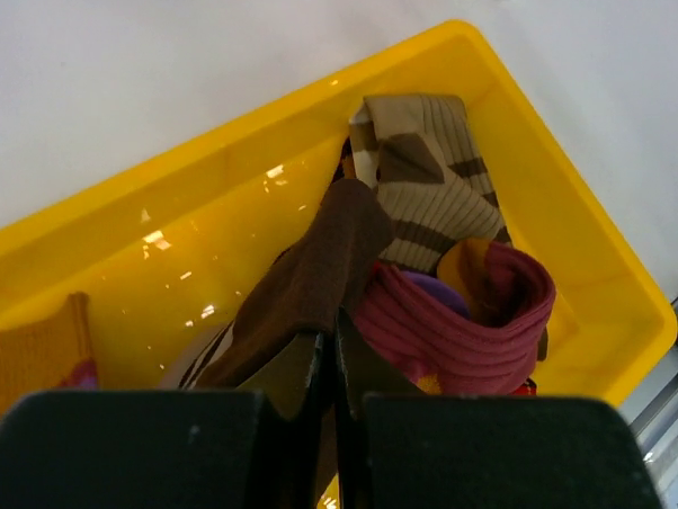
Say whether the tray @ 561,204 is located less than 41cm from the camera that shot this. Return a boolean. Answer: true
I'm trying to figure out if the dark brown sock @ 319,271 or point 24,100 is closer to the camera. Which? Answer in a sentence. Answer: In the comparison between the dark brown sock @ 319,271 and point 24,100, the closer to the camera is the dark brown sock @ 319,271.
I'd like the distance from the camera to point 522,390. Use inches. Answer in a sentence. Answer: From the viewpoint of this photo, point 522,390 is 10.1in away.
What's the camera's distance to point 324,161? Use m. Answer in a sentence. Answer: In this image, the depth of point 324,161 is roughly 0.292m.
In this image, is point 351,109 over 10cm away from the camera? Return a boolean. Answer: true
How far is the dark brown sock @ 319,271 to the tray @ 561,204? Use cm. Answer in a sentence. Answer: distance from the dark brown sock @ 319,271 to the tray @ 561,204 is roughly 22.3cm
